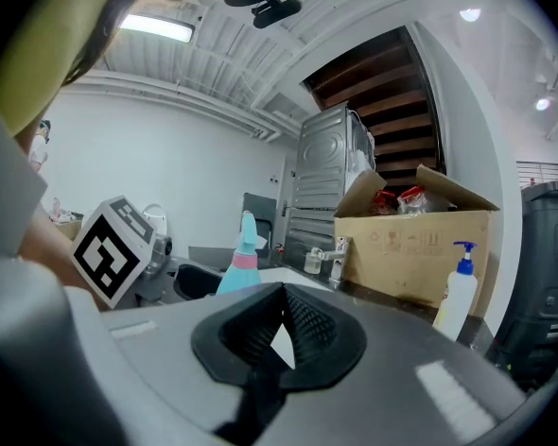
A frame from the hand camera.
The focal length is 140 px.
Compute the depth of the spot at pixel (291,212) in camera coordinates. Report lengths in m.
1.175 m

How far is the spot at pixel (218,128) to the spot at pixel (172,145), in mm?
792 mm

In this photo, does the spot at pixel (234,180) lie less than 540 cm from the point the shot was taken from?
yes

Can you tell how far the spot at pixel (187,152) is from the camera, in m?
1.797 m

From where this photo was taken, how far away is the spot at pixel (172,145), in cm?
165.1 cm

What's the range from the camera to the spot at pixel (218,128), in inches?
78.6 in

